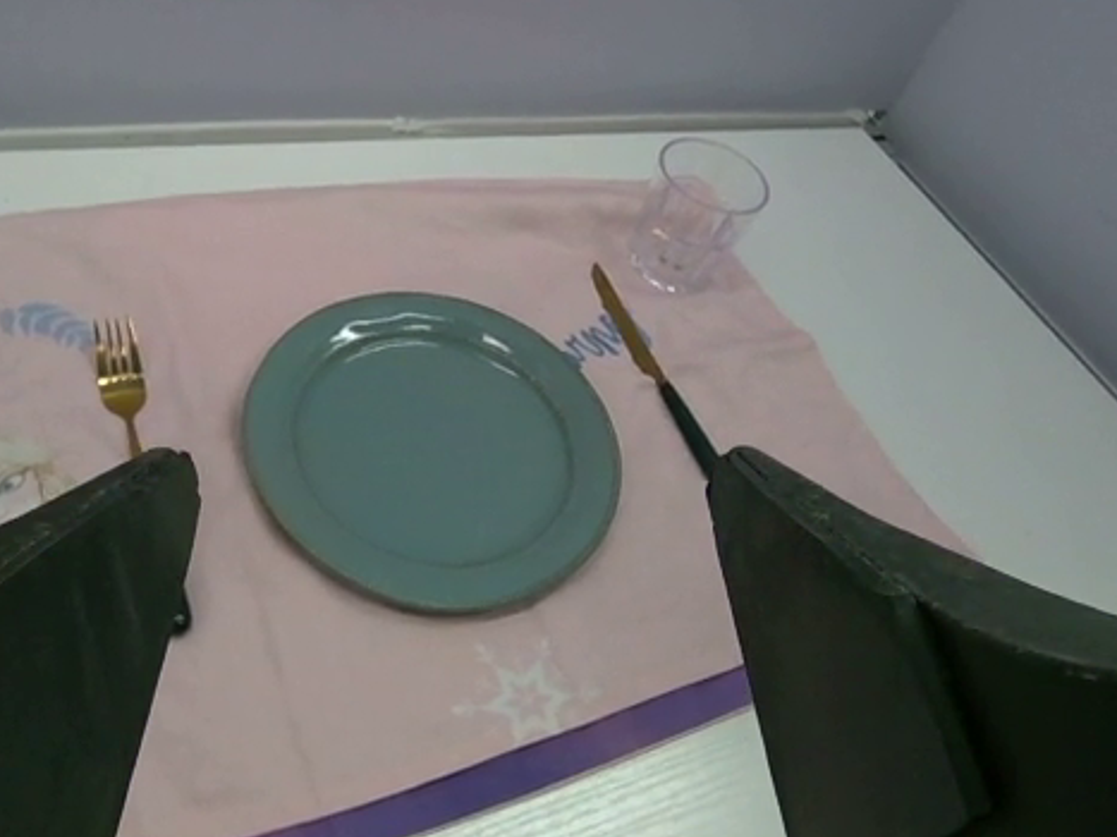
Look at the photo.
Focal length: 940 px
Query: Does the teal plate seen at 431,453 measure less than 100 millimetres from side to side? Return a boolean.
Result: False
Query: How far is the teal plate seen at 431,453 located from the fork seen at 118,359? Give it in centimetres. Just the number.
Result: 19
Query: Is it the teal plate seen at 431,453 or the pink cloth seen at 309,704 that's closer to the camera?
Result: pink cloth
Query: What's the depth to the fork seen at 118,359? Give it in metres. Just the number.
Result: 0.54
